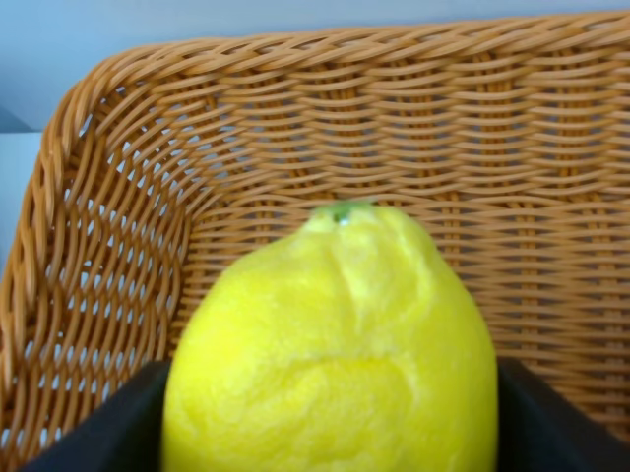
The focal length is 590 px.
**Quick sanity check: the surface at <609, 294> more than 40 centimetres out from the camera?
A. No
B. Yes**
A. No

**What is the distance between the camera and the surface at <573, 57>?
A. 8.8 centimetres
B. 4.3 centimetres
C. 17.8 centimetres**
C. 17.8 centimetres

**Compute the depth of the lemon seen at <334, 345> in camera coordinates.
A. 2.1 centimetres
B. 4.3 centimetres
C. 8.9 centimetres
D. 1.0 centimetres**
C. 8.9 centimetres

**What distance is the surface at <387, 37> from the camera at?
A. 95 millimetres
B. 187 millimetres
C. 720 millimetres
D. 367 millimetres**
B. 187 millimetres

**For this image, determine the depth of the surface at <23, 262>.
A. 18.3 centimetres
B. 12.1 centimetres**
A. 18.3 centimetres

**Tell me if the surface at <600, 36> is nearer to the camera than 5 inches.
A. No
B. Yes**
A. No

